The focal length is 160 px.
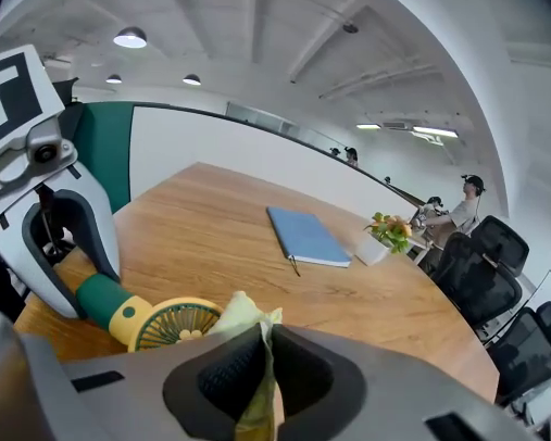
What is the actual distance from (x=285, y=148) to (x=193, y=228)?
24.80 inches

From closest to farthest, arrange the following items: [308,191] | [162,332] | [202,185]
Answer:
[162,332] < [202,185] < [308,191]

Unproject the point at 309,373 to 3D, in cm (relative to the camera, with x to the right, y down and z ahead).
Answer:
(1.6, 6.6, 5.3)

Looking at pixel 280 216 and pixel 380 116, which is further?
pixel 380 116

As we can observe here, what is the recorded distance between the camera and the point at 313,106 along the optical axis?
14.198 feet

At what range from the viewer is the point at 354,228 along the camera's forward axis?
2.110ft

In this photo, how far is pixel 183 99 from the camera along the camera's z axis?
388.8cm

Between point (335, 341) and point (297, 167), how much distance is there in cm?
80.4

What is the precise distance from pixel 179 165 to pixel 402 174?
18.414 ft

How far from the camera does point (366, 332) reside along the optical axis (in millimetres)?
184

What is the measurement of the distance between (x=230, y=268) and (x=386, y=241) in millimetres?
350

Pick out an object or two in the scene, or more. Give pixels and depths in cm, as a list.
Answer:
- pale yellow-green cloth [247,319]: 10.5 cm

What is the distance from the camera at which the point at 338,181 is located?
2.822 feet

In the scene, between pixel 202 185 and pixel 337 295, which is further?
pixel 202 185

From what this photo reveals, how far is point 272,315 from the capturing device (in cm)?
11.1

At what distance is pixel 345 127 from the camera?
15.105ft

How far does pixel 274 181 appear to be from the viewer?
32.28 inches

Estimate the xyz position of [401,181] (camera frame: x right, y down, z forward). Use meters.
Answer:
(3.751, -1.244, 4.271)
